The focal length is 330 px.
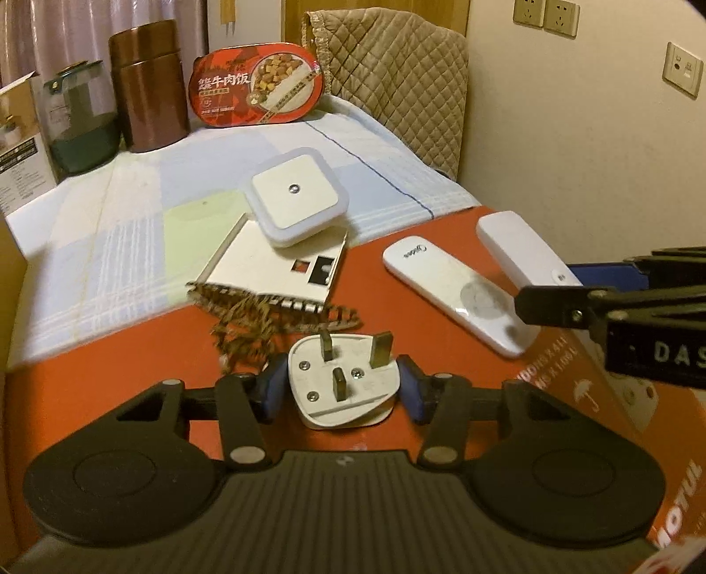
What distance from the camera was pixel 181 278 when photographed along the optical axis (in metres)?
0.216

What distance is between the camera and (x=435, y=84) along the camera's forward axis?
0.625 meters

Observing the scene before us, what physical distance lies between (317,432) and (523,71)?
2.726ft

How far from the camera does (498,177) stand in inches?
30.51

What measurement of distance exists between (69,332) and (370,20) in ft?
2.167

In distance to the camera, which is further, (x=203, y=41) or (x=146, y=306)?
(x=203, y=41)

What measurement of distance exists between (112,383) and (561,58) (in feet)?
2.885

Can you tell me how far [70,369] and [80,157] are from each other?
0.360 meters

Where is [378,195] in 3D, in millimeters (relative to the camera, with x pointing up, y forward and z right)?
(80, 303, 31)

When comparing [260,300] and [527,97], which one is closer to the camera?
[260,300]

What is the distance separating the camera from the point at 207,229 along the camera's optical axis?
0.258 m

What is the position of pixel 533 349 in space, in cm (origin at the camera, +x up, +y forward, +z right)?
(-4.3, 18.2, 11.9)

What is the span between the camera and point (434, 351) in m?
0.183

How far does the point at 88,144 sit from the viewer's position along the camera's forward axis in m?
0.334

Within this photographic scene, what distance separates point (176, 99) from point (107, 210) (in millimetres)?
216

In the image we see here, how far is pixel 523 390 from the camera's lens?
8.3 cm

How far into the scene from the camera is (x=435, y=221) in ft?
0.911

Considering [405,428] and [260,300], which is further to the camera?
[260,300]

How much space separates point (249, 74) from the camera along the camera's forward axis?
0.406m

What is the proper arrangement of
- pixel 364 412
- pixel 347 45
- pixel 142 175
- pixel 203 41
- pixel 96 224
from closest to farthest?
pixel 364 412, pixel 96 224, pixel 142 175, pixel 347 45, pixel 203 41

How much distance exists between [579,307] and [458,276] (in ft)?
0.334

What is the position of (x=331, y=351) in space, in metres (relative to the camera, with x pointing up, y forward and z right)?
(-0.031, 0.144, -0.006)

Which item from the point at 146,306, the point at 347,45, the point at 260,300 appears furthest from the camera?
the point at 347,45
